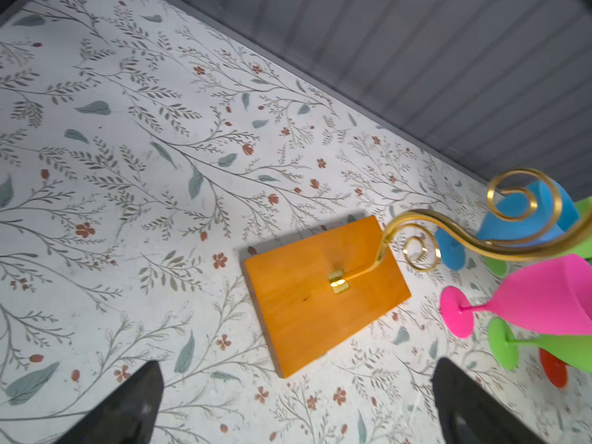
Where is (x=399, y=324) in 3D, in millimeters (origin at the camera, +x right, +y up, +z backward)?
(144, -134, -383)

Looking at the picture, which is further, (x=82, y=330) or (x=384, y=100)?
(x=384, y=100)

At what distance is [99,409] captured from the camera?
72mm

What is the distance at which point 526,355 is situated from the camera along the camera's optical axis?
477 mm

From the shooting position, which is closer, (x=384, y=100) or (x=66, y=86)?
(x=66, y=86)

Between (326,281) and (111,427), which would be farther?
(326,281)

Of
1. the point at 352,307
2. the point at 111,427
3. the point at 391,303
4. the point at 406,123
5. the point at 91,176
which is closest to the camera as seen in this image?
the point at 111,427

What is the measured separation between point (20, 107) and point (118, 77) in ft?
0.33

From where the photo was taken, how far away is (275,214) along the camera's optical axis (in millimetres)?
355

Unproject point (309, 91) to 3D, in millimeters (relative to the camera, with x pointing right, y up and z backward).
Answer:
(23, 210, -467)

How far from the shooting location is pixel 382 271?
0.38 m

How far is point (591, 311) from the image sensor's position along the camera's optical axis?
0.32 meters

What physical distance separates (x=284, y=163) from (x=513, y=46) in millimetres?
397

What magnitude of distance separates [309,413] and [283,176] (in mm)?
267

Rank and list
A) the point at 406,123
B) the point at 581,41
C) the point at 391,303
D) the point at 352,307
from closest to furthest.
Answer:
1. the point at 352,307
2. the point at 391,303
3. the point at 581,41
4. the point at 406,123

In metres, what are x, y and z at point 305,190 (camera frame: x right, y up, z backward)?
(0.014, 0.042, -0.390)

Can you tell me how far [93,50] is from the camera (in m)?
0.32

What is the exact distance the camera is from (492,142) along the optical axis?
57.7 centimetres

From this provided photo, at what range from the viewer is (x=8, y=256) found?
8.98 inches

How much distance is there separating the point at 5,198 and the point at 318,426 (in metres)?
0.36

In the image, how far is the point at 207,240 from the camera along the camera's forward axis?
0.30 m

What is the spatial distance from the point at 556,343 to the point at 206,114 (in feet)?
1.85

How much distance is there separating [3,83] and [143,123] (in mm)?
123
